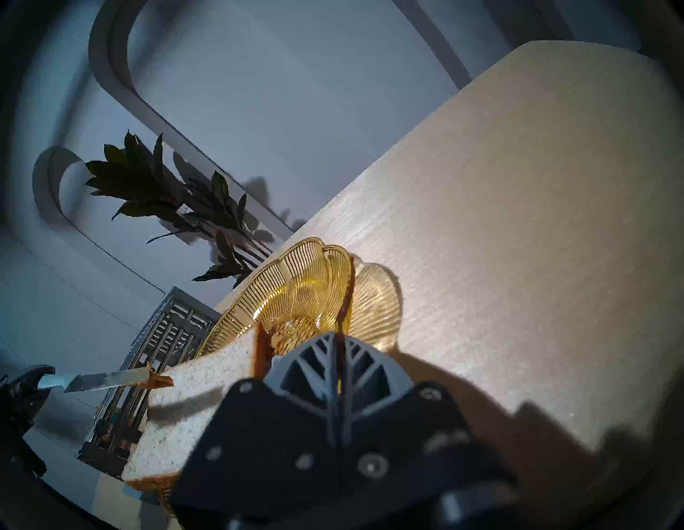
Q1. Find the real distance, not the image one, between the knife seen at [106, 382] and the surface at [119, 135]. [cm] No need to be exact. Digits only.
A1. 173

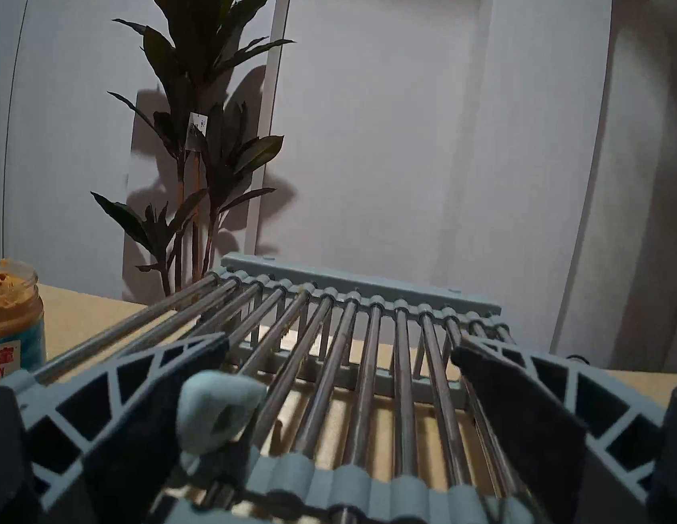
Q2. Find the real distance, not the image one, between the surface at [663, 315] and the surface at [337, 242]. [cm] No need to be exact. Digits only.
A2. 164

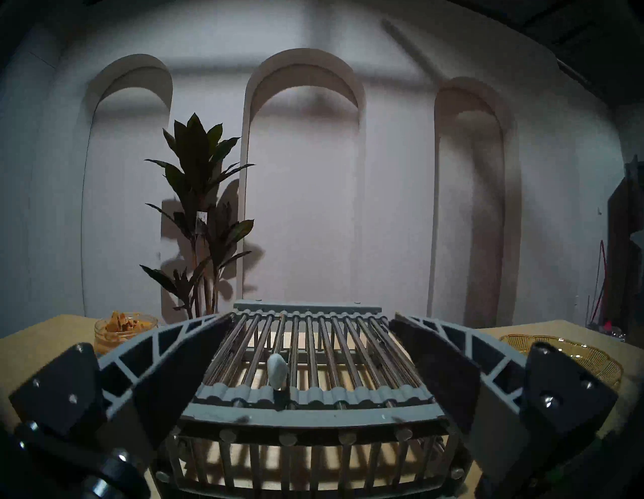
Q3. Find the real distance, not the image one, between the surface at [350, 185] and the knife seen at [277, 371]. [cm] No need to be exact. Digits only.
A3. 172

